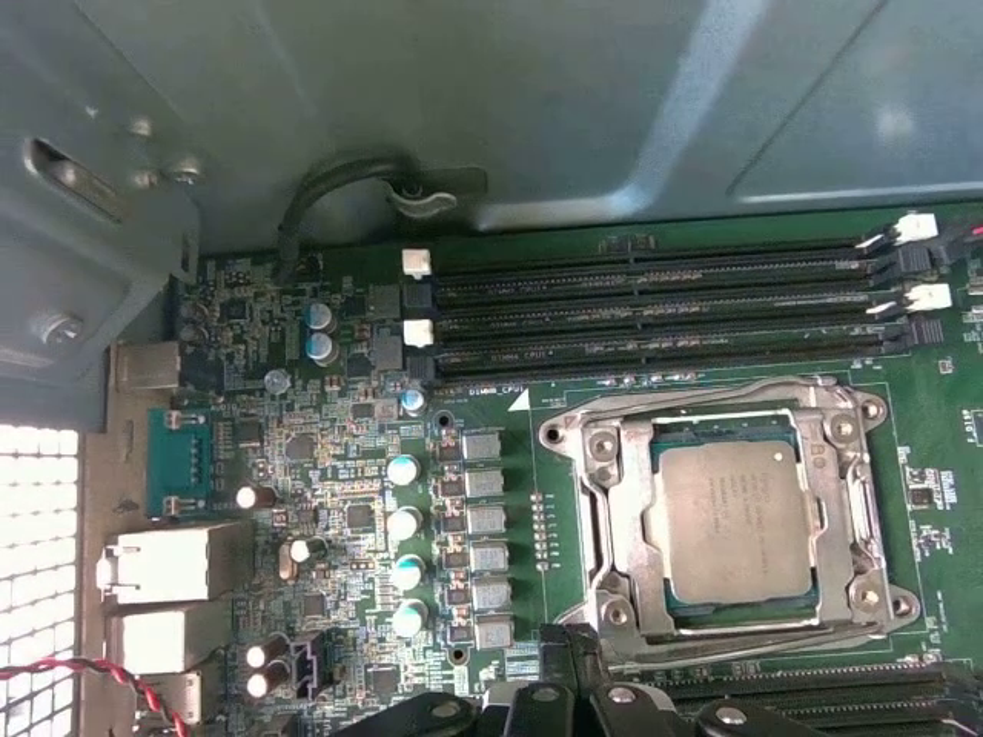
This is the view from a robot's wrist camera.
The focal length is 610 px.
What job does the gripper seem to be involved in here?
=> It seems to be working on the inside of a computer, near the processor.
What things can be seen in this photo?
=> Circuit board, processor in its socket, memory slots, capacitors, ports, metal case, cables, black gripper
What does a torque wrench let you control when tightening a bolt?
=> How tightly it is turned
Please tell me the depth of the small square silvery cpu at (x=728, y=518) as seen from the camera. Use centimeters. Roughly is fine.
=> 17cm
Hey, how wide's the small square silvery cpu at (x=728, y=518) in centimeters? Roughly is fine.
=> 4cm
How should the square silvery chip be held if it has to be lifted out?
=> Hold it gently by its edges and avoid touching the contacts underneath.
